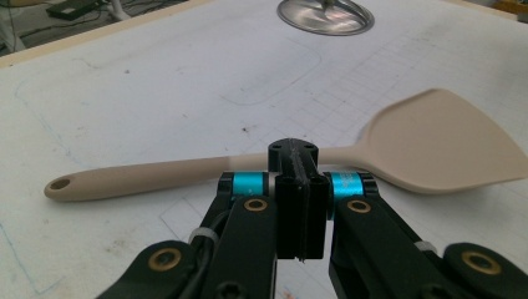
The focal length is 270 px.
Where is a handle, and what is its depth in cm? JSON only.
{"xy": [112, 182], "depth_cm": 18.0}
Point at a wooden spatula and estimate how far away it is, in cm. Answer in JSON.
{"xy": [412, 158], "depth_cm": 21.3}
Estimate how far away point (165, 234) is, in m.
0.169
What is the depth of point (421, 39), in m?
0.376
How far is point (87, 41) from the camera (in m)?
0.325
